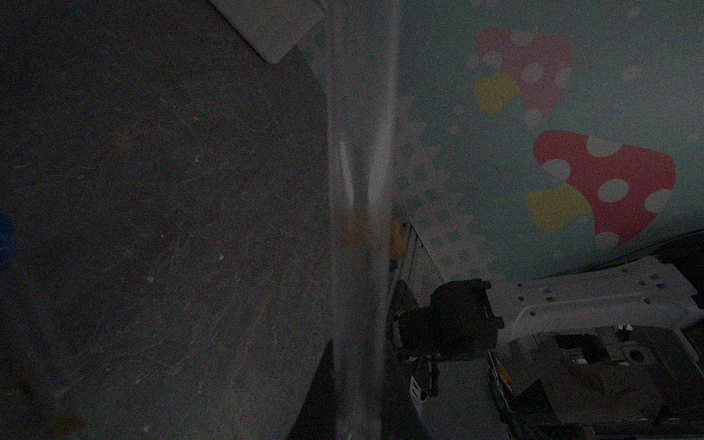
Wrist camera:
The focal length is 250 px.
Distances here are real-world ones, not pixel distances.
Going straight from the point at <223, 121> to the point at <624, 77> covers 0.64 m.
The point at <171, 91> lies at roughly 0.24 m from the camera.
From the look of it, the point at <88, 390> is 0.13 m from the camera.
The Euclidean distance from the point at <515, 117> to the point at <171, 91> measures 0.57 m.
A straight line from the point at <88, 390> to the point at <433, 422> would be 0.42 m long.
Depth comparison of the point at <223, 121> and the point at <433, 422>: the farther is the point at <433, 422>.
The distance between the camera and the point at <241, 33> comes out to 0.37 m.
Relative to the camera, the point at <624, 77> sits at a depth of 0.42 m.
